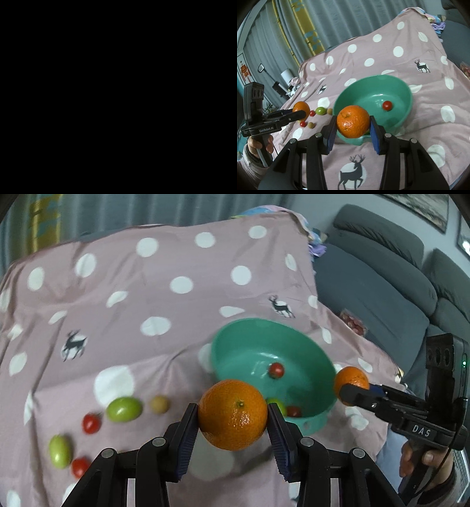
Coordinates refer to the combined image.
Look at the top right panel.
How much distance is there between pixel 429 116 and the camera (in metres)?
0.176

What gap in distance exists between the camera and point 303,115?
0.533 feet

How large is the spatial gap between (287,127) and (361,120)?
0.430m

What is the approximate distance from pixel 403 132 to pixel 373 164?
0.344 feet

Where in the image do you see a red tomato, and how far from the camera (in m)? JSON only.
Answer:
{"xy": [387, 105], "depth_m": 0.244}

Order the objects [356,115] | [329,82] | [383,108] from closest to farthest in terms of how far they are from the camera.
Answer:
[356,115], [383,108], [329,82]

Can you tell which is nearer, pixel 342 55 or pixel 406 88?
pixel 406 88

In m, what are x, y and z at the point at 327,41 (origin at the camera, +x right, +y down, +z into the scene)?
(-0.323, -0.669, 0.919)

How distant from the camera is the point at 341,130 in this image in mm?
98

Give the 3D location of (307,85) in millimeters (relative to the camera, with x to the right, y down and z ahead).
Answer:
(-415, -88, 717)

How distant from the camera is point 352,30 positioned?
84.1 cm

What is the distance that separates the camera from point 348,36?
2.920 feet

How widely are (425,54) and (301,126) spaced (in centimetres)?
70.7

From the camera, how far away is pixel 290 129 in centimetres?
33.1

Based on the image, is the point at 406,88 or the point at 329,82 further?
the point at 329,82

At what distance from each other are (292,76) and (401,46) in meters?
1.476

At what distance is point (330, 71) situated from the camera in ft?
2.277

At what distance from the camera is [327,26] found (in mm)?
805
